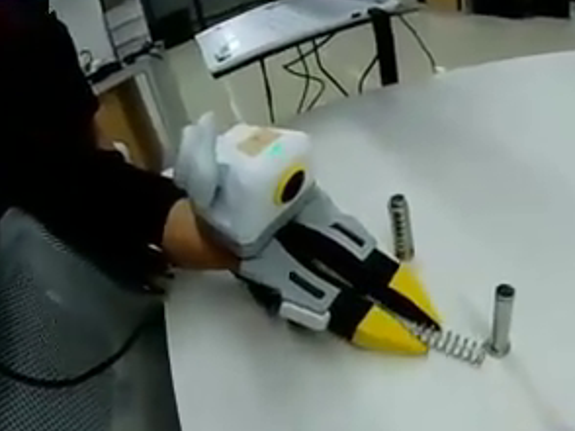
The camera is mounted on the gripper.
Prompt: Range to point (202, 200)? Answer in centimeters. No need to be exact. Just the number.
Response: 24

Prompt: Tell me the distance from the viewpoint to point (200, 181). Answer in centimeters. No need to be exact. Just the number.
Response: 23

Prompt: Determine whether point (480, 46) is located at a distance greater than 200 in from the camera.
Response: No

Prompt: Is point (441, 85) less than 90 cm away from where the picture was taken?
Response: Yes

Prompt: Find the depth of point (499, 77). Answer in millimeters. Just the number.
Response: 603

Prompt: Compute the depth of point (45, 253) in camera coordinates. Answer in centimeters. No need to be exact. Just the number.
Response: 30

